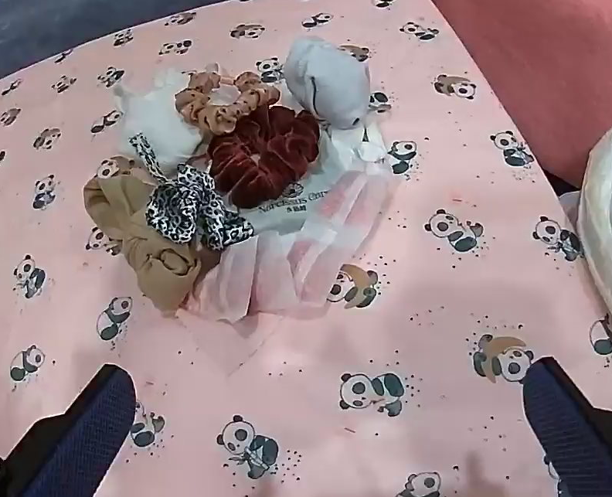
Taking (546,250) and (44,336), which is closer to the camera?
(546,250)

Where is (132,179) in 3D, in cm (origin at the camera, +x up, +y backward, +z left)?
(4.6, -30.5, 11.8)

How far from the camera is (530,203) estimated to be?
29.1 cm

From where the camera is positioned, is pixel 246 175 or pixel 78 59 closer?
pixel 246 175

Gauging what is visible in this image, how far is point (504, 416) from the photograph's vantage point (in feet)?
0.743

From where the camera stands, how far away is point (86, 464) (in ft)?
0.283

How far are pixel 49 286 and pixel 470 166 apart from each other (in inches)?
12.40

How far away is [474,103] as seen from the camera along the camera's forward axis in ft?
1.127

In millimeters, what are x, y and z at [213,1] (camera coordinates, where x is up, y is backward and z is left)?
(388, -670, 150)

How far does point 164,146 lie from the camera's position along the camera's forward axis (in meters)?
0.318

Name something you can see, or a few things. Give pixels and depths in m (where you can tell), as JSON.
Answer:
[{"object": "thin plastic bag", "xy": [311, 239], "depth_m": 0.284}, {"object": "leopard-print tie", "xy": [195, 211]}, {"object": "grey-white wad", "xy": [326, 81], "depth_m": 0.287}, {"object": "panda-print table", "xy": [241, 495], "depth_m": 0.226}, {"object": "dark red scrunchie", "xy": [263, 154], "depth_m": 0.288}, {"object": "beige cloth", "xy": [144, 239], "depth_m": 0.277}]

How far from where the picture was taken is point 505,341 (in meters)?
0.247

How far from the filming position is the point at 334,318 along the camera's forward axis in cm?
27.1

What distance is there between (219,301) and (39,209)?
201mm

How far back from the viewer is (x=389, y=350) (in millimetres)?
257

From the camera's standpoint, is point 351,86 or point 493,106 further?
point 493,106

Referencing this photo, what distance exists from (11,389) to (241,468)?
0.176m

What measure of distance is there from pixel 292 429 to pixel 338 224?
0.399ft
